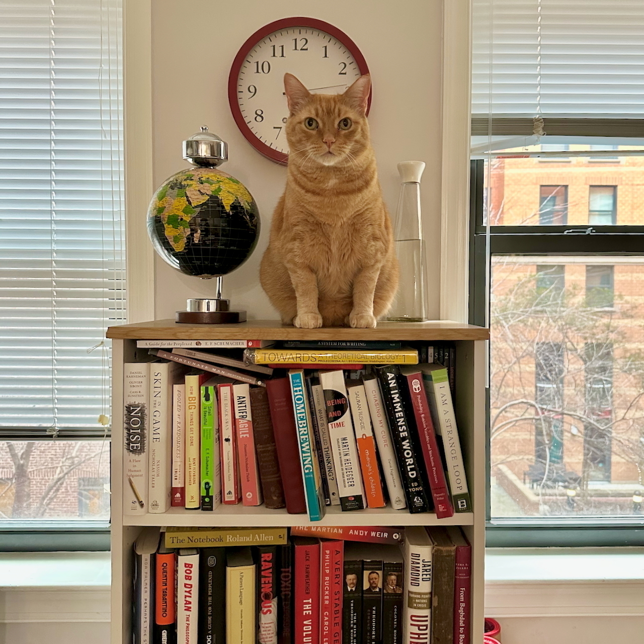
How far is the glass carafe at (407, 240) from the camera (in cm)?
126.3
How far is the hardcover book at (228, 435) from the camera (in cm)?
102.1
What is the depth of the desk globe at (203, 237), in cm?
109.6
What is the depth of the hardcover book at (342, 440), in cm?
100.6
